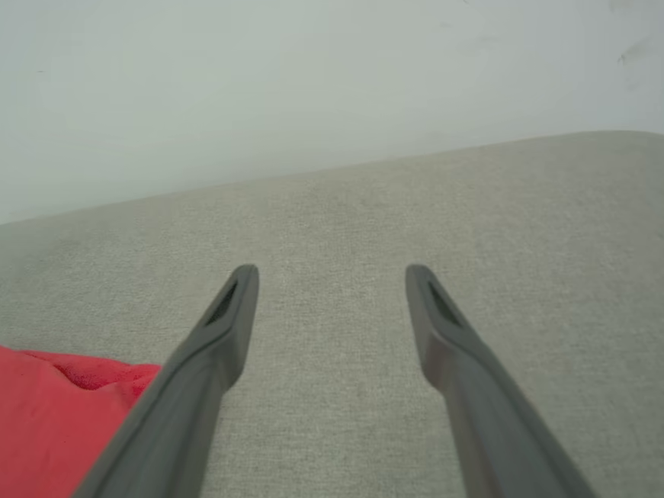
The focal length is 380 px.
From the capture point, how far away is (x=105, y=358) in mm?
266

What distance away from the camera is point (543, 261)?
0.27 metres

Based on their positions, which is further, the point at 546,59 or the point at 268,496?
the point at 546,59

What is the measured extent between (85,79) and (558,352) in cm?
69.3

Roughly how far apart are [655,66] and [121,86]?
2.549ft

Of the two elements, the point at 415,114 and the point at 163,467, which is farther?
the point at 415,114

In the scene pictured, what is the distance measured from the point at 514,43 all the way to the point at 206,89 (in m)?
0.44

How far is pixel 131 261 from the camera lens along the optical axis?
0.37m

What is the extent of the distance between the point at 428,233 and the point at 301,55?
35.7 centimetres

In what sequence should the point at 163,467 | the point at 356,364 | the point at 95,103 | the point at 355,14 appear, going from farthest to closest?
the point at 95,103, the point at 355,14, the point at 356,364, the point at 163,467

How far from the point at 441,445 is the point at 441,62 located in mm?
500

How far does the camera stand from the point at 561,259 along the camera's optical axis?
0.27 meters

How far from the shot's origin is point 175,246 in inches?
14.78

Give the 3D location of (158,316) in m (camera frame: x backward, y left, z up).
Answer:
(-0.301, 0.142, -0.055)

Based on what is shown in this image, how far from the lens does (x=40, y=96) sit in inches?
22.71

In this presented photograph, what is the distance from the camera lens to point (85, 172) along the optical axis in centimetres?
66.0

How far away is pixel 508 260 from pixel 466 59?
0.37m

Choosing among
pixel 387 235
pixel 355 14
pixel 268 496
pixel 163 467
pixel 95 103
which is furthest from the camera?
pixel 95 103

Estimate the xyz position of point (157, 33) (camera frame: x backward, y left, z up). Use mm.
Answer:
(-517, 245, 302)

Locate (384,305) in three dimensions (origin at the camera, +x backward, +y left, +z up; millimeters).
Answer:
(-266, -37, -40)

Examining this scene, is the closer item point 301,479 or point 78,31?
point 301,479

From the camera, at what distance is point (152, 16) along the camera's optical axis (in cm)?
50.3

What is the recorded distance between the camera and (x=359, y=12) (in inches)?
19.35
